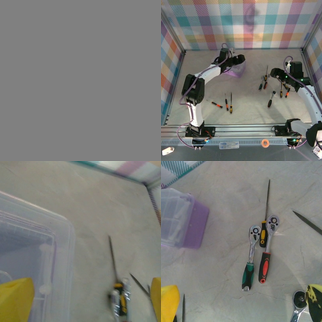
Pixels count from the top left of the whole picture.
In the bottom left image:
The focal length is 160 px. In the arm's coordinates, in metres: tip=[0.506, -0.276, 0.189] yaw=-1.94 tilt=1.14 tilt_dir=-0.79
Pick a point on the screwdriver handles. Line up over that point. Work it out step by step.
Screwdriver handles: pixel (120, 303)
Going straight down, the gripper lands at: (8, 302)
Gap right in the image ≈ 0.208 m
Gap up in the image ≈ 0.009 m
Image right, in the arm's axes = (cos(yaw), sin(yaw)) = (cos(-1.94), sin(-1.94)) = (-0.361, -0.933)
Image up, in the arm's axes = (-sin(yaw), cos(yaw)) = (0.933, -0.361)
Move = gap right × image right + gap up × image up = 0.208 × (-0.361, -0.933) + 0.009 × (0.933, -0.361) = (-0.067, -0.197) m
Target = tip + move = (0.506, -0.276) + (-0.067, -0.197) = (0.439, -0.473) m
Length of the move = √((-0.067)² + (-0.197)²) = 0.208 m
Lined up before the move (within 0.02 m)? 0.208 ≥ 0.02, so no
